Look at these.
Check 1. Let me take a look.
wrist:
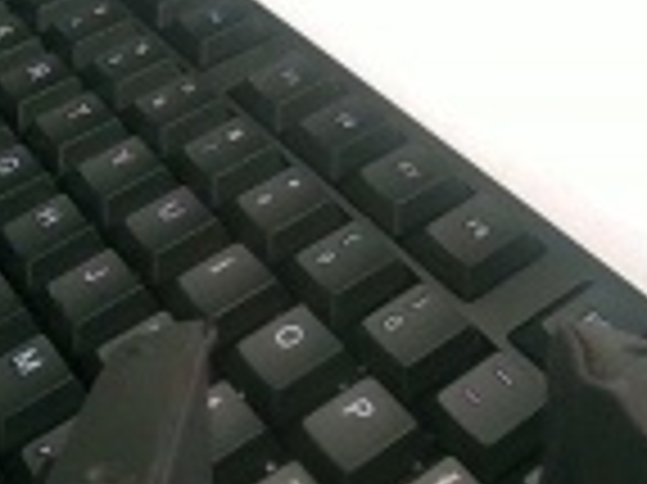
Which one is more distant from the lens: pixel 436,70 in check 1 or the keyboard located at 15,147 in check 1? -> Pixel 436,70 in check 1.
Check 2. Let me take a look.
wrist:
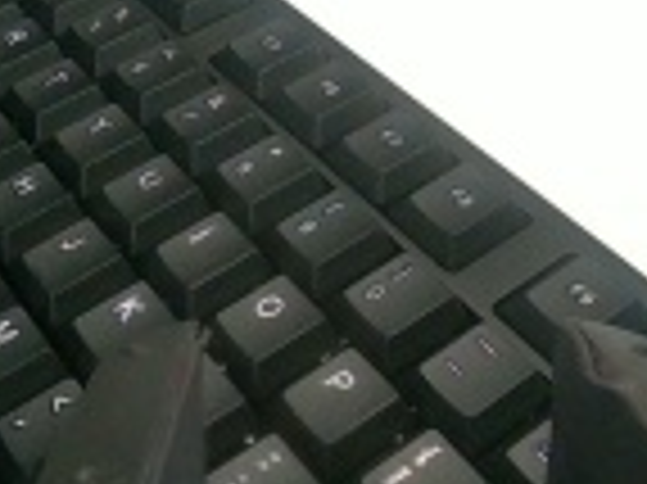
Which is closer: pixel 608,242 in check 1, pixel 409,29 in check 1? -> Pixel 608,242 in check 1.
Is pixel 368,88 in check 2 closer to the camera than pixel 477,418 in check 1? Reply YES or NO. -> NO.
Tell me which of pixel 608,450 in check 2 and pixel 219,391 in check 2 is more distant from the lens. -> Pixel 219,391 in check 2.
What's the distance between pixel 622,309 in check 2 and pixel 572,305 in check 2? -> 0.3 inches.
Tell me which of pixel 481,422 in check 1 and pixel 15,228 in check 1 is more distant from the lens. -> Pixel 15,228 in check 1.
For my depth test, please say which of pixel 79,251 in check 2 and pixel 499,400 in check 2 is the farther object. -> Pixel 79,251 in check 2.
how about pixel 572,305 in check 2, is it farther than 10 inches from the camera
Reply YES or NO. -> NO.
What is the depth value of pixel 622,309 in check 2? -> 6.1 inches.
